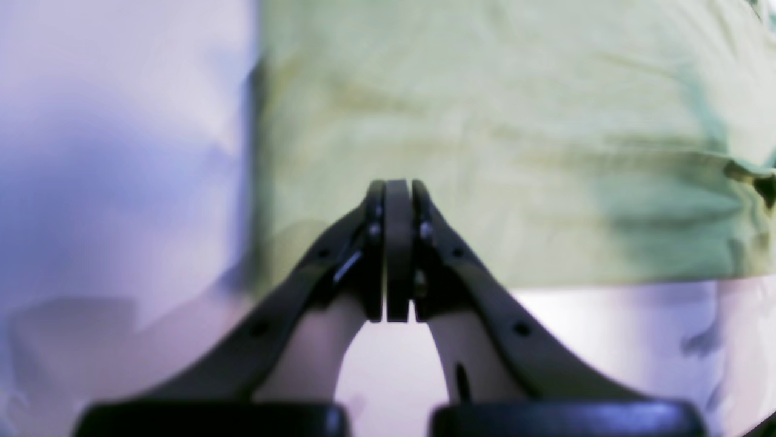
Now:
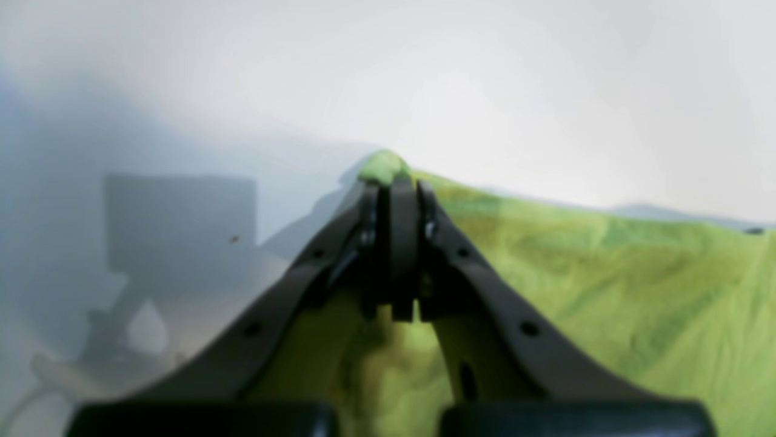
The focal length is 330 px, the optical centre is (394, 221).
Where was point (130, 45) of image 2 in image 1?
out of view
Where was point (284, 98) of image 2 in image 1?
out of view
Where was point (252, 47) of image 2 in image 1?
out of view
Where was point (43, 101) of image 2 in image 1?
out of view
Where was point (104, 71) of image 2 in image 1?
out of view
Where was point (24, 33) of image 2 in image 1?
out of view
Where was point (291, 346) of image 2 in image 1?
on the gripper
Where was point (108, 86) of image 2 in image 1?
out of view
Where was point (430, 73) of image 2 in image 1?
out of view
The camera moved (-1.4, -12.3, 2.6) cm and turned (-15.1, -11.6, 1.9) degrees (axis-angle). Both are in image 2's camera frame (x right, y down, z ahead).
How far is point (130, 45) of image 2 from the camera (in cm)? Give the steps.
Match in image 1: out of view, so can't triangulate
Depth by eye ≈ 10.3 cm
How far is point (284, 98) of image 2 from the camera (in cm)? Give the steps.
Match in image 1: out of view, so can't triangulate
Depth by eye ≈ 11.3 cm
